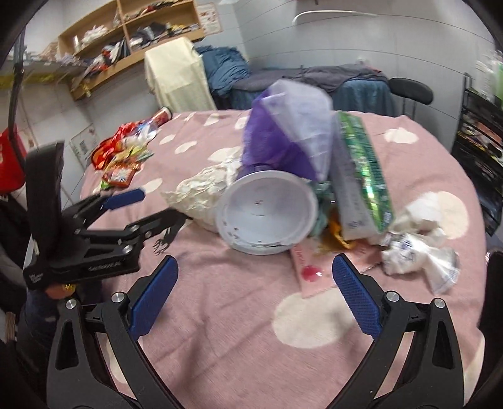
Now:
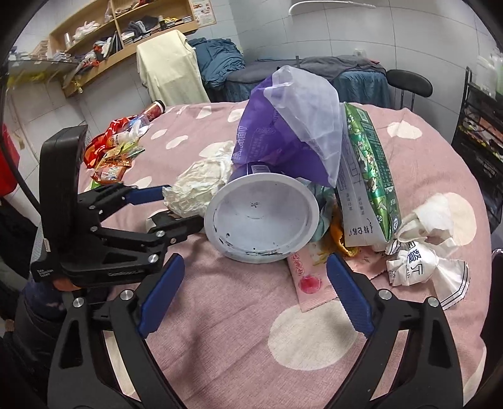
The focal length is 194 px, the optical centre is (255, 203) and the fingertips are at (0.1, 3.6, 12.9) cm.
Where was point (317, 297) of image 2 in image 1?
[317, 285]
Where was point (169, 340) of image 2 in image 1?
[179, 323]
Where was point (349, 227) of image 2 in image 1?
[345, 221]
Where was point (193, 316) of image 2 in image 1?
[202, 300]
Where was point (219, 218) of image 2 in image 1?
[228, 213]
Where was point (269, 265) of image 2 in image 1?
[273, 256]
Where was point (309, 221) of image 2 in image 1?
[309, 216]
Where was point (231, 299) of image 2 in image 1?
[238, 285]
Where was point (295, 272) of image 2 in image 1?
[297, 262]
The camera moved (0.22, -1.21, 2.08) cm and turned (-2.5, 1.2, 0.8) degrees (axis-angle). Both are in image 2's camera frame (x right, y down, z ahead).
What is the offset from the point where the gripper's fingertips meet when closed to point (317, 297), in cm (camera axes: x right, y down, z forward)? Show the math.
Match in image 1: (317, 285)
Lens distortion: too large to triangulate
Estimated depth ~ 14.4 cm
Right of the camera ~ 5.3 cm
Down from the camera ~ 8.0 cm
From the fingertips = (right, down, depth) - fingertips = (5.3, 8.0, 14.4) - (0.1, 3.6, 12.9) = (5.2, 4.4, 1.5) cm
Would the fingertips close on that exact spot? no
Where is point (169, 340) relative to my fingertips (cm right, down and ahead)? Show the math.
Match in image 1: (179, 323)
Lens distortion: too large to triangulate
Estimated depth ~ 11.1 cm
Right of the camera ~ -6.7 cm
Down from the camera ~ 10.7 cm
From the fingertips = (right, down, depth) - fingertips = (-6.7, 10.7, 11.1) - (0.1, 3.6, 12.9) = (-6.8, 7.1, -1.8) cm
Would the fingertips close on that exact spot? no
